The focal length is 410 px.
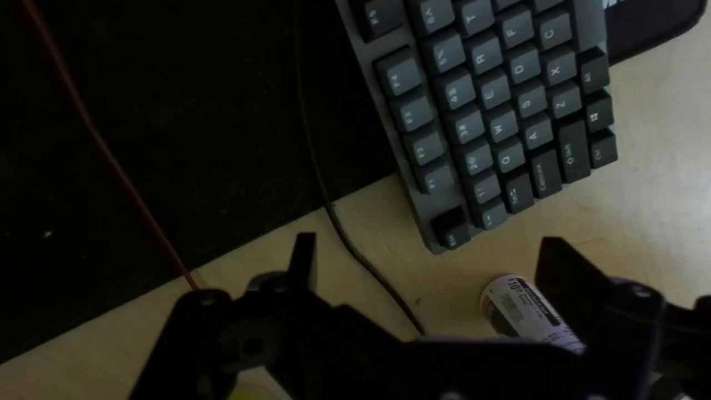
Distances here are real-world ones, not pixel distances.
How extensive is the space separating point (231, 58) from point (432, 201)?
127mm

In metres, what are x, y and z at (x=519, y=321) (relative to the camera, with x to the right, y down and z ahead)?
(0.102, 0.075, 0.256)

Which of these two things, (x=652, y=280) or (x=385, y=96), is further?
(x=652, y=280)

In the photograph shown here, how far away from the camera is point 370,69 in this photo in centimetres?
18.7

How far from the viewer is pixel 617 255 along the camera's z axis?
0.308 m

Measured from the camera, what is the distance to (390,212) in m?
0.253

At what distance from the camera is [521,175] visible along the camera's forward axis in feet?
0.729

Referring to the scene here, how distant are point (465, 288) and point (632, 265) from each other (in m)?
0.139

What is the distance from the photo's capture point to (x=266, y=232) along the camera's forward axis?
0.241 metres

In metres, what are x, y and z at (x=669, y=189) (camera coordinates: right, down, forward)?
(0.224, -0.009, 0.292)

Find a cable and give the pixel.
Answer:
[361,258]

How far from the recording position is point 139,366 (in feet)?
0.872

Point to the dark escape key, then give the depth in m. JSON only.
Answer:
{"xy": [457, 236], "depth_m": 0.224}

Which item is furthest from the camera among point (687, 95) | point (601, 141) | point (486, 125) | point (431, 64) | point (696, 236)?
point (696, 236)

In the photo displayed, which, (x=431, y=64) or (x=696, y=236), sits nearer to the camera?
(x=431, y=64)

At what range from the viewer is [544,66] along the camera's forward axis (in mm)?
205

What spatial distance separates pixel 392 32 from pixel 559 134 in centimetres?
10.8

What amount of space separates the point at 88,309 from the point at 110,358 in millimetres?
41

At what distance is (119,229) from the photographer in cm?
22.4
